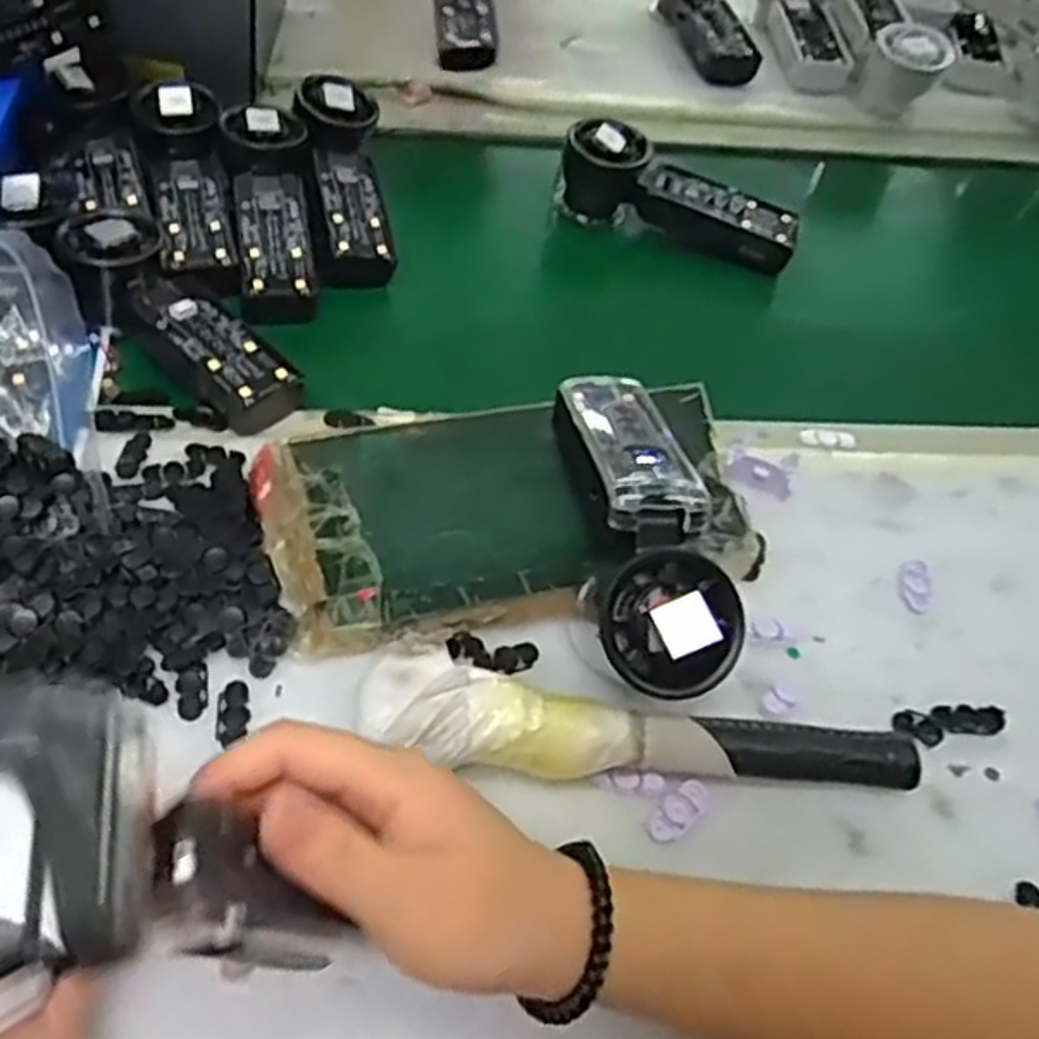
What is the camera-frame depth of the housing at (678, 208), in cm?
67.6
